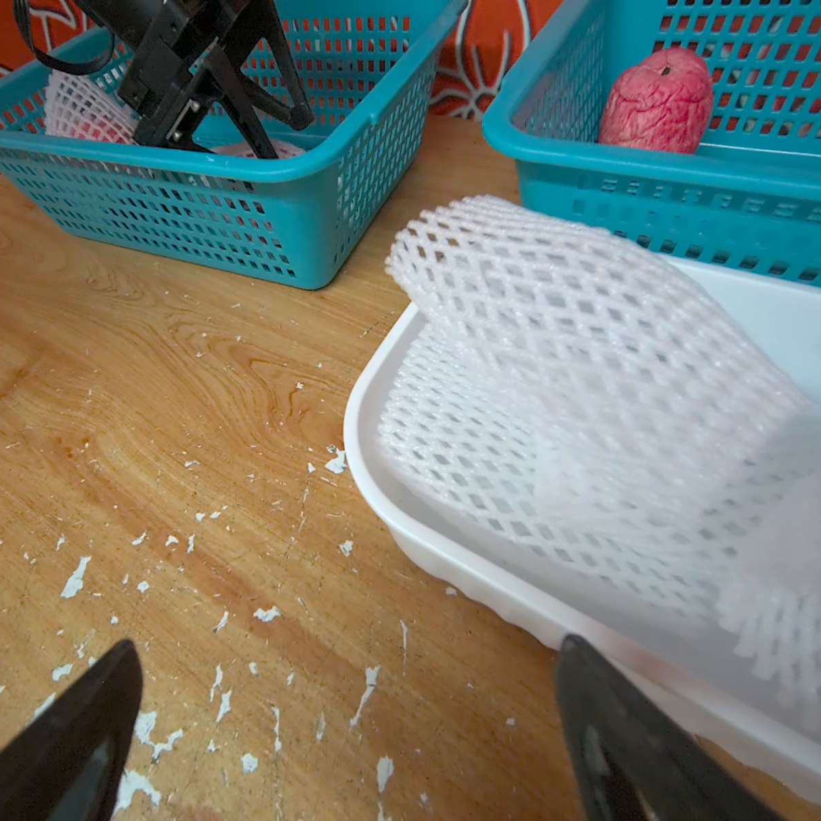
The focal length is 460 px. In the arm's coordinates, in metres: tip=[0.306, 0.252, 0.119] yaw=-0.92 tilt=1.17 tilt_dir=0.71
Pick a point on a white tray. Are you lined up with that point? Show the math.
White tray: at (418, 525)
Going straight down, the gripper lands at: (391, 733)
Offset right in the image ≈ 0.017 m
Offset up in the image ≈ 0.045 m
Image right, in the arm's axes = (cos(yaw), sin(yaw)) = (cos(-0.92), sin(-0.92)) = (0.606, -0.796)
Image up, in the arm's axes = (-sin(yaw), cos(yaw)) = (0.796, 0.606)
Move = offset right * image right + offset up * image up = 0.017 * (0.606, -0.796) + 0.045 * (0.796, 0.606) = (0.046, 0.014) m
Target = tip + move = (0.306, 0.252) + (0.046, 0.014) = (0.352, 0.266) m
Length of the move = sqrt(0.046^2 + 0.014^2) = 0.048 m
Lined up (within 0.02 m)? 0.048 >= 0.02, so no
